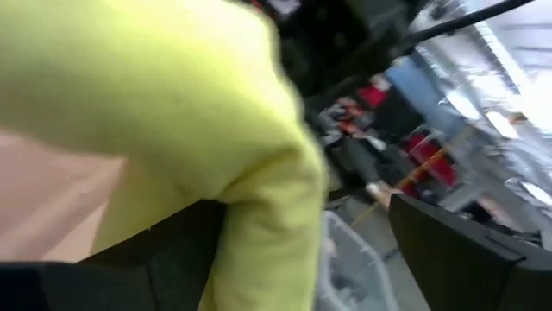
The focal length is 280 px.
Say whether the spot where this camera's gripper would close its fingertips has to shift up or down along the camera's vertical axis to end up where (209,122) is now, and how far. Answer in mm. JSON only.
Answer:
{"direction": "up", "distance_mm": 27}

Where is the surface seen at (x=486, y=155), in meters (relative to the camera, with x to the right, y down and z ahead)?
(3.403, -0.013, 4.514)

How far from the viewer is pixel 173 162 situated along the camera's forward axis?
72mm

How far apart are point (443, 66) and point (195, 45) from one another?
5277 millimetres

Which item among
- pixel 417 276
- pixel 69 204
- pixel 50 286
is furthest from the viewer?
pixel 69 204

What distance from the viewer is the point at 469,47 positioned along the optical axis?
155.47 inches

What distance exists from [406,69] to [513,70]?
1.385 metres

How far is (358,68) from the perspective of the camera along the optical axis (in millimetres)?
166

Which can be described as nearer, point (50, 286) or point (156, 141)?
point (50, 286)

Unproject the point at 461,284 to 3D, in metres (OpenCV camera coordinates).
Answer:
(0.047, 0.032, 0.070)

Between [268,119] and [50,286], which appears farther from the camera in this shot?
[268,119]

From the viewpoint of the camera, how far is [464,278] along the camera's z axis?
0.226ft

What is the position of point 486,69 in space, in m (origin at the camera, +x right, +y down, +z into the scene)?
(3.039, -1.264, 4.012)

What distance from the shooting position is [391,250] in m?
2.995

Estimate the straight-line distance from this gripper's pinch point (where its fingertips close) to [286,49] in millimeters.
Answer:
112

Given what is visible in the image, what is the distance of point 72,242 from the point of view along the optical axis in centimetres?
34.7

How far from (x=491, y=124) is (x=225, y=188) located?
5543 millimetres

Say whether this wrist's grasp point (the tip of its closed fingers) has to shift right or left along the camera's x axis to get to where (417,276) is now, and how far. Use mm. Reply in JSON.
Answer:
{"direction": "right", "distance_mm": 34}

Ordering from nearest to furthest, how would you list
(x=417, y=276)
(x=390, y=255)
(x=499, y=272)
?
1. (x=499, y=272)
2. (x=417, y=276)
3. (x=390, y=255)

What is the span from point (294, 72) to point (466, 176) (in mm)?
5463

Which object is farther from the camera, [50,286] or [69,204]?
[69,204]

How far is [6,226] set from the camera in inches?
12.25

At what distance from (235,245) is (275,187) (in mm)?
24

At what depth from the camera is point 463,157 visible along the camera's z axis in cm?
460.4

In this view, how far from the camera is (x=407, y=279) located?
3.542 meters

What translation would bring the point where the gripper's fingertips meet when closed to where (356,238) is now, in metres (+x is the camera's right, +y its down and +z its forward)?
(0.169, 0.165, 0.522)
